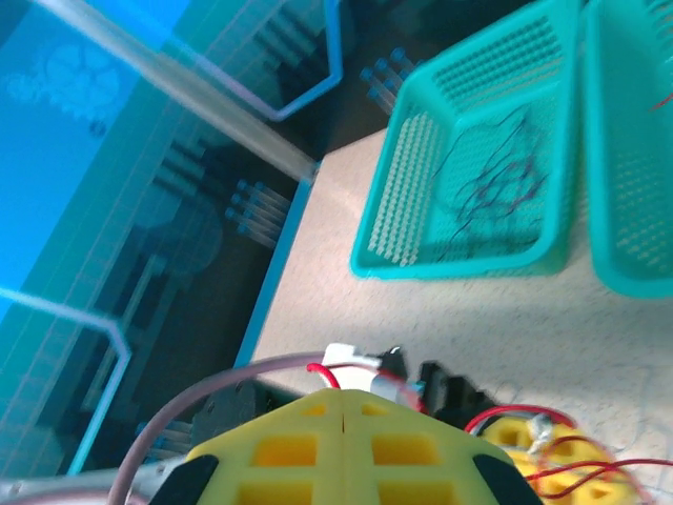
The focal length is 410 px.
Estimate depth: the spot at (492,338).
46 cm
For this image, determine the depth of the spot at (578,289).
41 cm
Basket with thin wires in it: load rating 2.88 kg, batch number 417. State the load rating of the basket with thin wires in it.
2.88 kg
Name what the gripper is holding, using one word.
Nothing
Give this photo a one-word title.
Workbench
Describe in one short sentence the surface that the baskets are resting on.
They rest on a pale, speckled tabletop.
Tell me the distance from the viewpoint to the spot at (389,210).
57 cm
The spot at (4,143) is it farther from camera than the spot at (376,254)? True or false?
True
